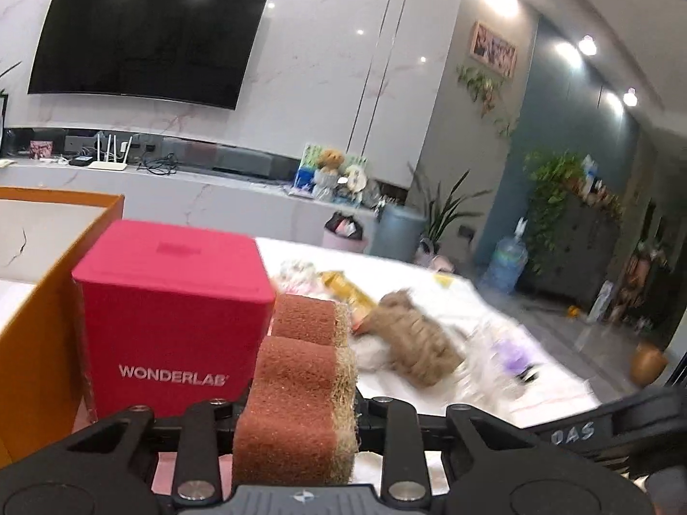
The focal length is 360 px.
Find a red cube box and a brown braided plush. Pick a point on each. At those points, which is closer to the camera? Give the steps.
Red cube box: pixel (179, 303), depth ≈ 18.7 cm
Brown braided plush: pixel (423, 355), depth ≈ 33.4 cm
Comparison: 18.7 < 33.4
Answer: red cube box
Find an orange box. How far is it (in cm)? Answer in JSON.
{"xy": [0, 381], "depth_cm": 10.1}
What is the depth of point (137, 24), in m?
1.230
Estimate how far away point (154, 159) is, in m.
1.692
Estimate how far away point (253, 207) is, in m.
1.706
